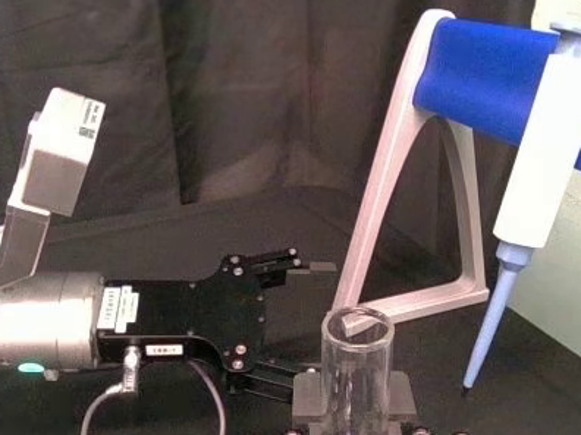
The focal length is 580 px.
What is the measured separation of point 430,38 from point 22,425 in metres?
0.42

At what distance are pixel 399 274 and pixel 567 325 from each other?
0.41 metres

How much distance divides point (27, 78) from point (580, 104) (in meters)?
0.59

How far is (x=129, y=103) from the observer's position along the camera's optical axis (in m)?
0.71

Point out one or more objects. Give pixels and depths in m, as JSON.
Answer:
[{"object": "tube", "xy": [355, 400], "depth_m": 0.139}]

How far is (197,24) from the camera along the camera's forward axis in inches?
28.01

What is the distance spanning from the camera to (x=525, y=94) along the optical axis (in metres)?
0.35

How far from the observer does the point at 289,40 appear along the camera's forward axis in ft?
2.49

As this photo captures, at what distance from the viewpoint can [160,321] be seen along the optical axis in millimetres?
341

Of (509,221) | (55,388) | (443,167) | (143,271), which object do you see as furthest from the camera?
(443,167)

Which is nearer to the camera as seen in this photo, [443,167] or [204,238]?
[204,238]

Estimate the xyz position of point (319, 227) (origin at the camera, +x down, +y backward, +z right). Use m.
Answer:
(0.013, -0.735, 0.037)

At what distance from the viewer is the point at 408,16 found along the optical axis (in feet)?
2.54

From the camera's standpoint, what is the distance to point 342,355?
13.7 centimetres

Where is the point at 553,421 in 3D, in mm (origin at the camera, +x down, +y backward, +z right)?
(153, -429, 198)

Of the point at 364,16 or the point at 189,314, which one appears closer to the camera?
the point at 189,314

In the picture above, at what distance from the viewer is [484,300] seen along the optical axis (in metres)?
0.58

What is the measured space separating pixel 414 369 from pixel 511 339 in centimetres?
10.2
